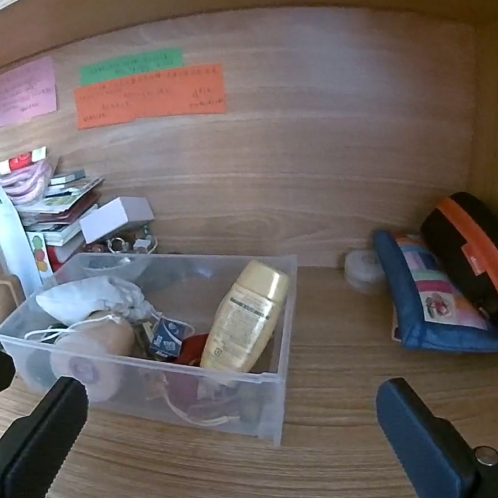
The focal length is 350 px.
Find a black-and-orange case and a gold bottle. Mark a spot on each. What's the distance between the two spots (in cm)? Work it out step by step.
Black-and-orange case: pixel (474, 248), depth ≈ 26.5 cm
Gold bottle: pixel (249, 317), depth ≈ 27.5 cm
Difference in the image plane ≈ 22.1 cm
Depth difference = 27.5 − 26.5 = 1.0 cm
Total distance = √(difference in the image plane² + depth difference²) = √(22.1² + 1.0²) = 22.1 cm
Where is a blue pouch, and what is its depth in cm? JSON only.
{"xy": [431, 305], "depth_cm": 27.8}
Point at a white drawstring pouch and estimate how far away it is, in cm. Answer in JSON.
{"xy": [90, 297], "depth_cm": 30.1}
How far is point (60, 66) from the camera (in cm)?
36.7
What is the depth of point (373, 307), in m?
0.385
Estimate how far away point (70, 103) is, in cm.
39.7
